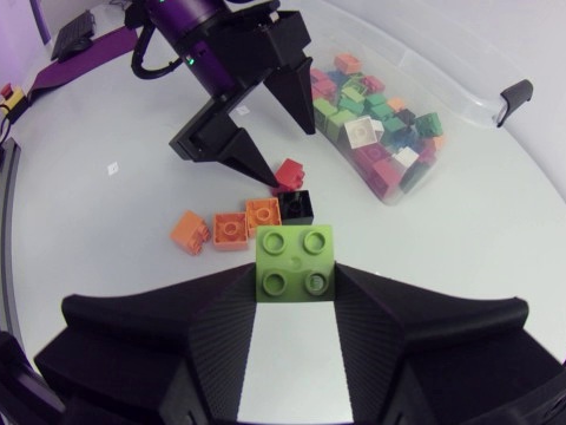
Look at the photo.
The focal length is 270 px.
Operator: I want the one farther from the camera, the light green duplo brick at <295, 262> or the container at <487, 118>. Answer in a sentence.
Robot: Of the light green duplo brick at <295, 262> and the container at <487, 118>, the more remote from the camera is the container.
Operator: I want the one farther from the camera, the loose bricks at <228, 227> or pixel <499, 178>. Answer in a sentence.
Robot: Of the loose bricks at <228, 227> and pixel <499, 178>, the more remote from the camera is pixel <499, 178>.
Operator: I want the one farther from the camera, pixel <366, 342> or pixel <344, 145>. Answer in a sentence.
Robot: Of pixel <366, 342> and pixel <344, 145>, the more remote from the camera is pixel <344, 145>.
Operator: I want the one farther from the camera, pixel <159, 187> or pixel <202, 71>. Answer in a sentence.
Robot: Of pixel <159, 187> and pixel <202, 71>, the more remote from the camera is pixel <159, 187>.
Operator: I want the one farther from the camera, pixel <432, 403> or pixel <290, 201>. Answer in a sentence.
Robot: Of pixel <432, 403> and pixel <290, 201>, the more remote from the camera is pixel <290, 201>.
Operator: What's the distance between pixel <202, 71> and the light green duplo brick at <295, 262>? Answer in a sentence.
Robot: The straight-line distance between pixel <202, 71> and the light green duplo brick at <295, 262> is 16.6 cm.
